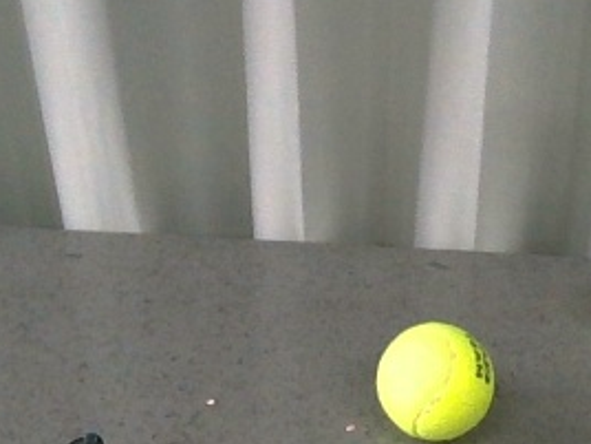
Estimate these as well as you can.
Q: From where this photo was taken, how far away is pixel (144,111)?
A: 69.2 centimetres
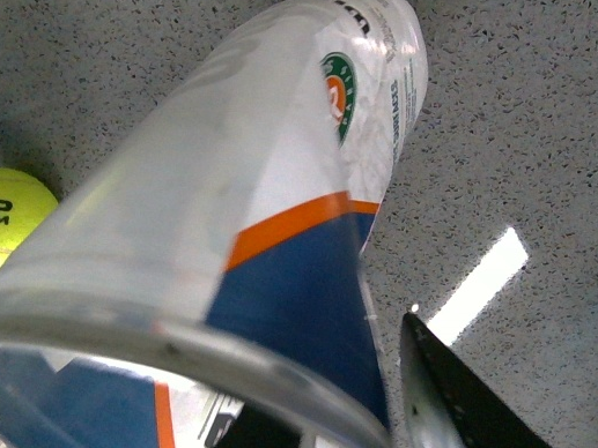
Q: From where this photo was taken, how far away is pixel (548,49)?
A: 21.7 centimetres
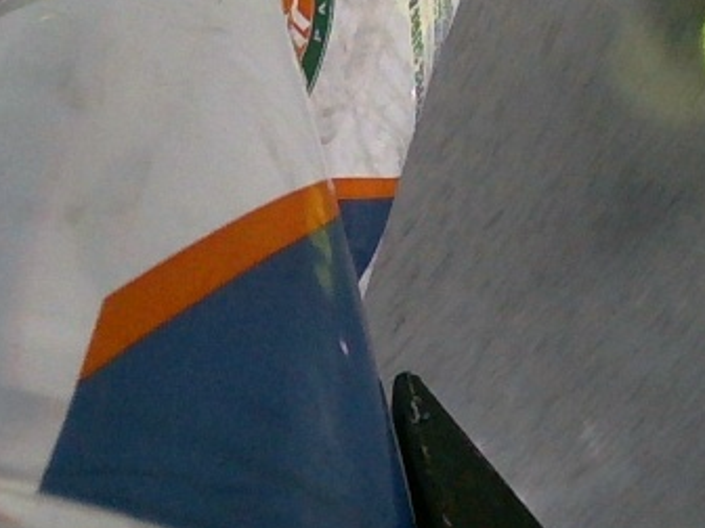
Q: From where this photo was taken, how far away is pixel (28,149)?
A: 7.4 centimetres
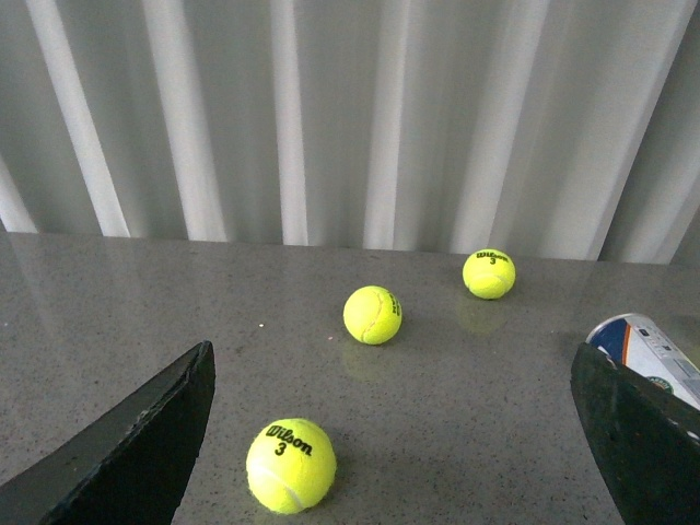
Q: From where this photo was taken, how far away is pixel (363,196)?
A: 67.8 centimetres
